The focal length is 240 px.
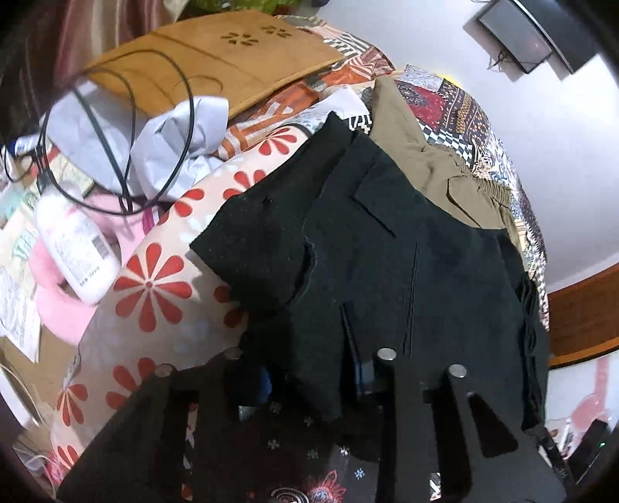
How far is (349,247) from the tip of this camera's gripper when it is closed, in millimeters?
44

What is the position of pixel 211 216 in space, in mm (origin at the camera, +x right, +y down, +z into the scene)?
(-53, -18, 119)

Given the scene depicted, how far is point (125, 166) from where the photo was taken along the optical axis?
0.24 m

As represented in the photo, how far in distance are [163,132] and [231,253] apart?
170 mm

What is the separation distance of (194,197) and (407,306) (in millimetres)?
145

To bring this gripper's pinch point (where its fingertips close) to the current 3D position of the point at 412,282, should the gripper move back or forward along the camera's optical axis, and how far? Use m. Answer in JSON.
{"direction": "forward", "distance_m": 0.021}

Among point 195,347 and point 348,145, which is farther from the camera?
point 348,145

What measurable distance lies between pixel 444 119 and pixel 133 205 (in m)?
0.58

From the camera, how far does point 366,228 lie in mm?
151

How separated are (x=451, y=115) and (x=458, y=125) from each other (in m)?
0.05

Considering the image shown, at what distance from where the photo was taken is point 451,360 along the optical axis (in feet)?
0.43

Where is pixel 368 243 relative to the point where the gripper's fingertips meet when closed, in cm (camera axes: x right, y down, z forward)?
(3.6, -3.8, 1.6)

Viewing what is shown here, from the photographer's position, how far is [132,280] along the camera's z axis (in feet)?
0.29

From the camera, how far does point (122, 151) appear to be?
247mm

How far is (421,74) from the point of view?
49.3 centimetres

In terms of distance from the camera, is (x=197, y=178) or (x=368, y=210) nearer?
(x=368, y=210)

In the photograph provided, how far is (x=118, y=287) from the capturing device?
0.282 feet

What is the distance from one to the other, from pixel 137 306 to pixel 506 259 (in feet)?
1.03

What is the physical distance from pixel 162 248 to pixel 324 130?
0.14 metres

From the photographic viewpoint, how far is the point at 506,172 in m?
0.49

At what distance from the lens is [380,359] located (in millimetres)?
72

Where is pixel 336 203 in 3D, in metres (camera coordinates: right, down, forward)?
(0.016, -0.029, 0.148)

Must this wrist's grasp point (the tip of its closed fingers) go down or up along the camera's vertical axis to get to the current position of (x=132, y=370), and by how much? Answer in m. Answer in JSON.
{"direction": "down", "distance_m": 0.021}

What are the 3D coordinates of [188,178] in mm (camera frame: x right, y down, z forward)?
(-130, -75, 223)

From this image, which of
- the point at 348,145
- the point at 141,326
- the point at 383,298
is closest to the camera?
the point at 141,326

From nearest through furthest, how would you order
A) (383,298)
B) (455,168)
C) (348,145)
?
(383,298) → (348,145) → (455,168)

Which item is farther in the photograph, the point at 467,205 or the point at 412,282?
the point at 467,205
